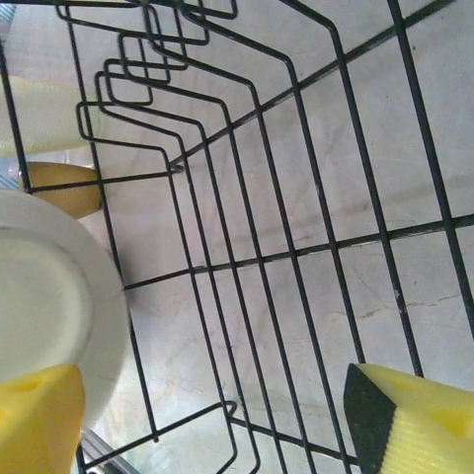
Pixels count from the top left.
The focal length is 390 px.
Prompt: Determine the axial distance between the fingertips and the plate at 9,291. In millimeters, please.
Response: 26mm.

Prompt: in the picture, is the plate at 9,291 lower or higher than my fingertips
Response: Higher.

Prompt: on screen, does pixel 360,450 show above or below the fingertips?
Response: Below.

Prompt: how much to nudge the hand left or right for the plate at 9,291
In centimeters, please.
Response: 5.9cm to the left.

